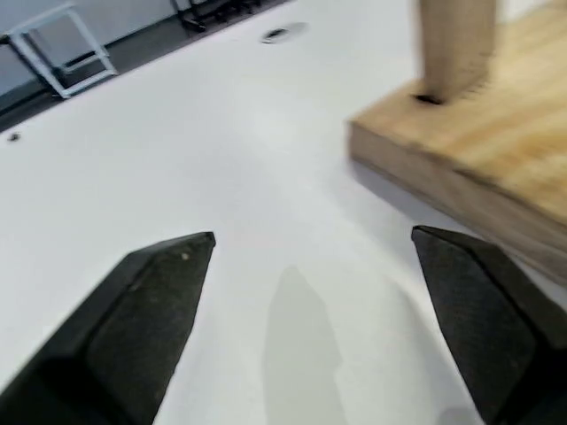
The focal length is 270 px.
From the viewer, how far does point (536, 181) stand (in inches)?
4.08

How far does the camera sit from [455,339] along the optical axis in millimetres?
73

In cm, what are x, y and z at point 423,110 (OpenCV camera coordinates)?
(7.3, -6.4, 14.7)

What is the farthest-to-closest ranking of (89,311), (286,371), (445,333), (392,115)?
(392,115)
(286,371)
(445,333)
(89,311)

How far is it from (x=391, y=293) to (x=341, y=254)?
0.101 ft

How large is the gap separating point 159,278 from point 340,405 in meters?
0.08

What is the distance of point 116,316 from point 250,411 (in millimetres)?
77

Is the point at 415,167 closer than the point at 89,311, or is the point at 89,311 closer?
the point at 89,311

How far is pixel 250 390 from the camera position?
10.8cm

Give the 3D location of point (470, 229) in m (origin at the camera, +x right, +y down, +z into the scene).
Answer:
(0.087, 0.001, 0.130)

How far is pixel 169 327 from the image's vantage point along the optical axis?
0.233 feet

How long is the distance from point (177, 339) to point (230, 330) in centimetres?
5.4

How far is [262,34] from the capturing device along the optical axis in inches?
14.72

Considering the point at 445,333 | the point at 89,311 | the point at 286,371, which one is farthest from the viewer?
the point at 286,371

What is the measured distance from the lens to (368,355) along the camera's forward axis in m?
0.11

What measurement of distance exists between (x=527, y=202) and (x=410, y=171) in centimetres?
5.3

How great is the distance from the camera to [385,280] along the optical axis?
12.5cm

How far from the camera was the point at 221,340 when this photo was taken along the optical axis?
12.4 centimetres

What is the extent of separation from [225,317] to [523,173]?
0.14 metres

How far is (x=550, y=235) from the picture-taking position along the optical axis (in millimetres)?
99

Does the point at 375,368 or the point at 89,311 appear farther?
the point at 375,368

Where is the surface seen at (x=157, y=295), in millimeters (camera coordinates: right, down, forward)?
(-33, 17, 66)
